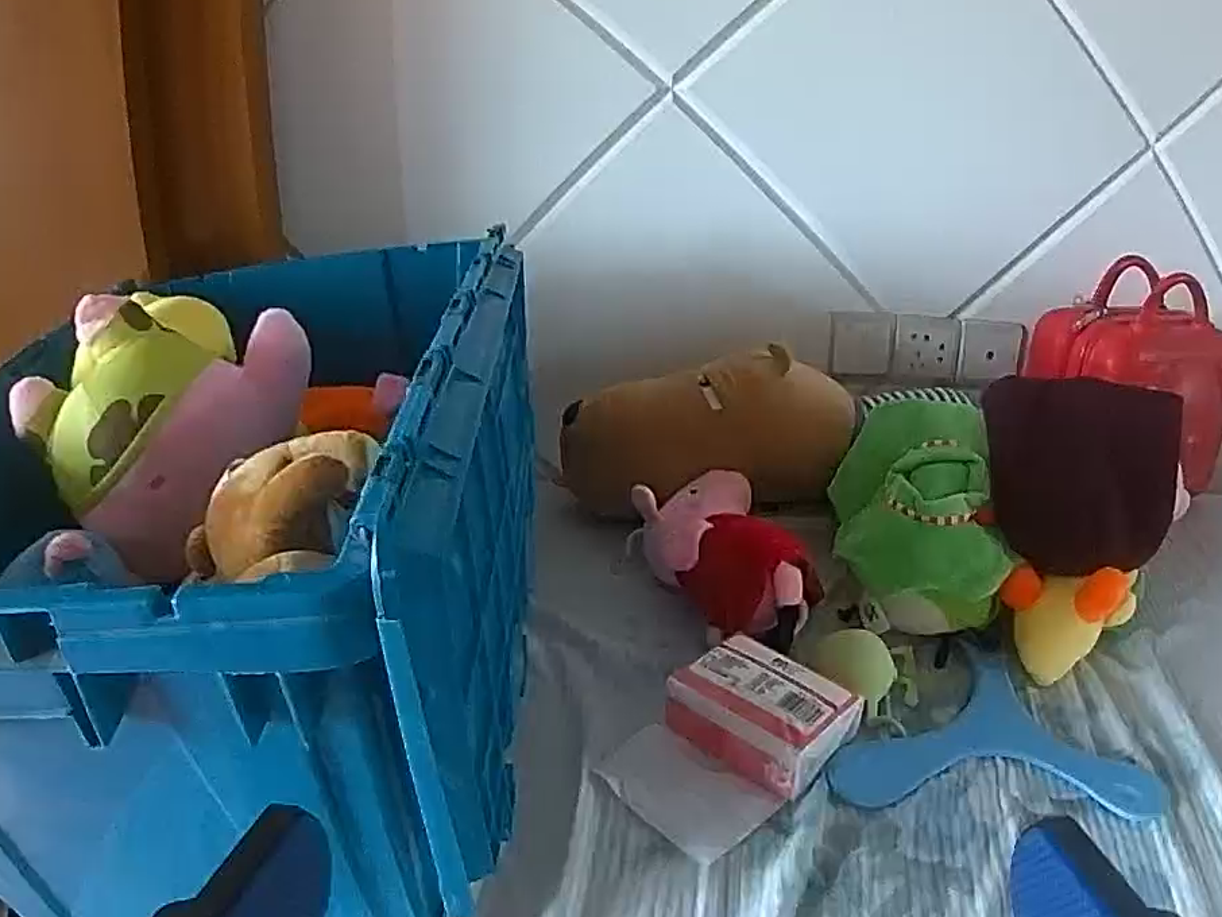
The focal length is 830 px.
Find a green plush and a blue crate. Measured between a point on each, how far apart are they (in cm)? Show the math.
Green plush: pixel (908, 491), depth: about 66.7 cm
Blue crate: pixel (92, 741), depth: about 27.6 cm
Difference across the image: about 45.8 cm
Depth difference = 66.7 - 27.6 = 39.1 cm
Total distance = sqrt(difference across the image^2 + depth difference^2) = sqrt(45.8^2 + 39.1^2) = 60.2 cm
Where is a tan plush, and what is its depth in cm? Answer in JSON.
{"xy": [773, 418], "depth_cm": 76.8}
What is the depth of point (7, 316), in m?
0.678
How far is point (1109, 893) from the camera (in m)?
0.087
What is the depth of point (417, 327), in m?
0.745
